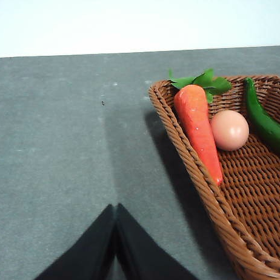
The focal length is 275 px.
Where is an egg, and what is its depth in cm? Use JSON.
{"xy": [230, 129], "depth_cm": 31.6}
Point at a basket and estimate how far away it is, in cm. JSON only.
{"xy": [201, 182], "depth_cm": 21.6}
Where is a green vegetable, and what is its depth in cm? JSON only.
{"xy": [274, 129], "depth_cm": 33.2}
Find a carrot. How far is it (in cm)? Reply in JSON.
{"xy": [198, 129], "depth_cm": 31.3}
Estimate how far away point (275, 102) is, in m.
0.39
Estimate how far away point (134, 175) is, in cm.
32.2
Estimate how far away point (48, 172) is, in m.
0.33
